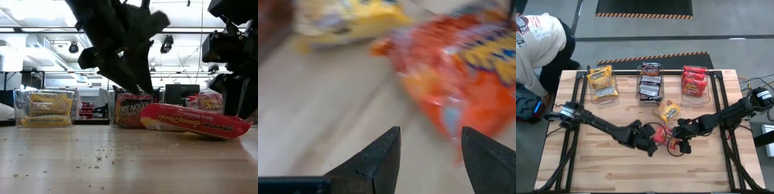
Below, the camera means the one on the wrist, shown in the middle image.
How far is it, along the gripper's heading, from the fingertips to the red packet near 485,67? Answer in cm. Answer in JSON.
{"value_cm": 6.7}
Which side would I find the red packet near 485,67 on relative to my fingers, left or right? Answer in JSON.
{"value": "right"}
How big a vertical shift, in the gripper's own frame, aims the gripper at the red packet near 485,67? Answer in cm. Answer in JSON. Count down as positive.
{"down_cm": -2.4}
